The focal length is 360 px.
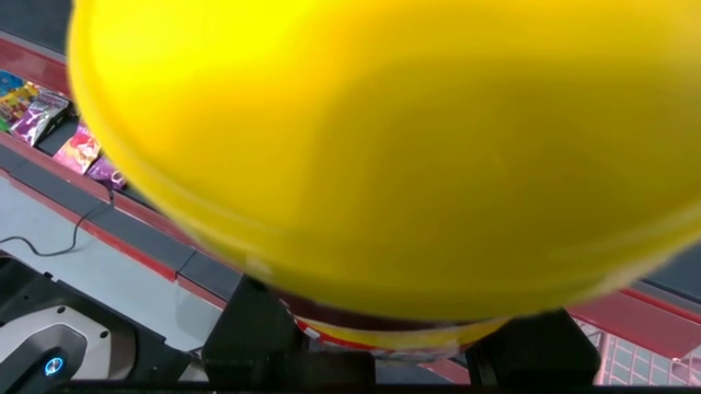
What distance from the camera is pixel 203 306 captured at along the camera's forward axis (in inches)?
45.09

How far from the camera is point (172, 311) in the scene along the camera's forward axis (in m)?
1.150

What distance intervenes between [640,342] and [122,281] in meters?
1.380

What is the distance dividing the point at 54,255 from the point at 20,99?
60.3 cm

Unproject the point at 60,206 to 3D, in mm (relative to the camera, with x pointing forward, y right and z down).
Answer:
(1268, -1005, 38)

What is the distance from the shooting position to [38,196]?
1.322m

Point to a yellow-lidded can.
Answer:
(383,153)

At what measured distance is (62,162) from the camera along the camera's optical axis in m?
0.846

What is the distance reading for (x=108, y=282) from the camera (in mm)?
1221

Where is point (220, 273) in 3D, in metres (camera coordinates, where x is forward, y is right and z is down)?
(1.111, -0.388, 0.239)

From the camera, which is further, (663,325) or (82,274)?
(82,274)

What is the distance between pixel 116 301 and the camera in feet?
3.908

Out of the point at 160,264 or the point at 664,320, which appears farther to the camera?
the point at 160,264

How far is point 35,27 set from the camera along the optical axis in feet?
1.343

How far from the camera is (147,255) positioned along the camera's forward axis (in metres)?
1.148

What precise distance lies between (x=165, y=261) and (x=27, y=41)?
86.7 cm

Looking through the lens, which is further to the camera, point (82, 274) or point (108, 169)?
point (82, 274)

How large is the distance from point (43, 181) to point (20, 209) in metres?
0.196
